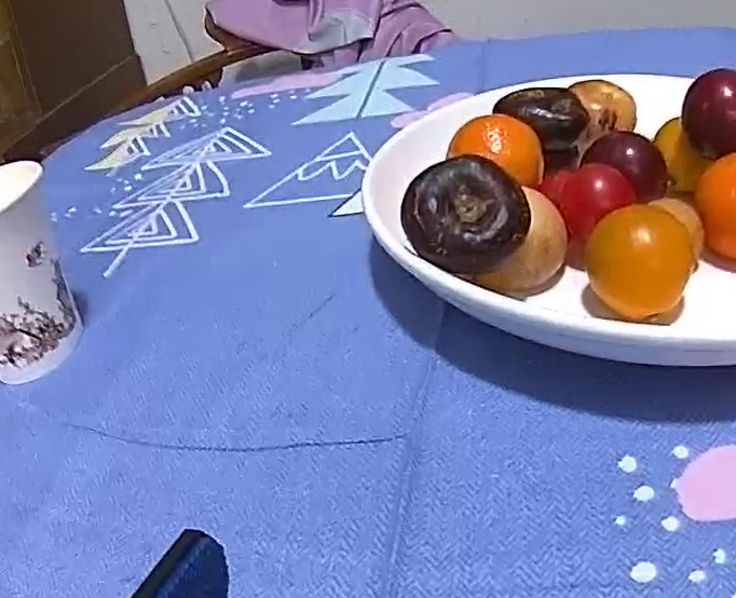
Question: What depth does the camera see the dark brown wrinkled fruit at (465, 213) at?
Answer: About 21.5cm

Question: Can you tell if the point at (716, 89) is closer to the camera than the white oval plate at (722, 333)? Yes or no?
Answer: No

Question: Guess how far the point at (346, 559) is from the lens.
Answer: About 17.6cm

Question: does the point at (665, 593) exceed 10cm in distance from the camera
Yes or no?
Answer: Yes

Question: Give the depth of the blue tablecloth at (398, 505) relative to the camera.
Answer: About 18.7cm

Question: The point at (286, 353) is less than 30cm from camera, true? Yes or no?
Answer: Yes

